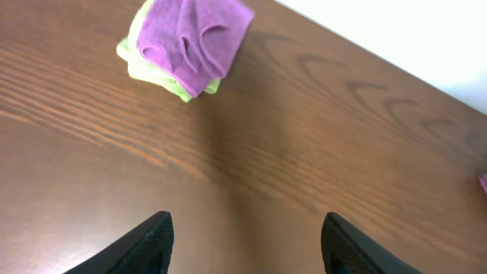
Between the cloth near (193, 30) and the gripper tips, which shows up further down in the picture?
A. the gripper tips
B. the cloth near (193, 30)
A
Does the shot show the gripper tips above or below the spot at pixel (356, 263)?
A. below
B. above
B
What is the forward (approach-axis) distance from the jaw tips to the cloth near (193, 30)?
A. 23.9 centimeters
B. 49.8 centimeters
A
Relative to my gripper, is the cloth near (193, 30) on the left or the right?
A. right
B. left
B
